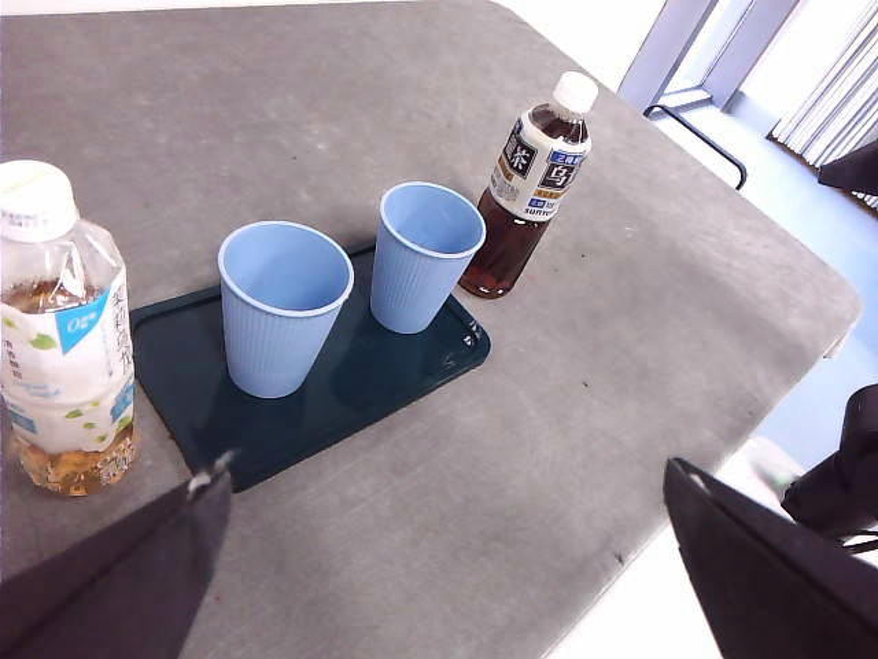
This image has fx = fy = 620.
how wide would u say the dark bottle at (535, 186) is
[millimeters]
63 mm.
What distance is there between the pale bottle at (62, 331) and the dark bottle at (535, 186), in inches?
14.0 in.
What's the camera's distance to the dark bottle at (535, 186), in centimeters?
50.4 cm.
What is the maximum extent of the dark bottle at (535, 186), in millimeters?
221 mm.
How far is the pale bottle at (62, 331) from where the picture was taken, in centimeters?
26.1 cm.
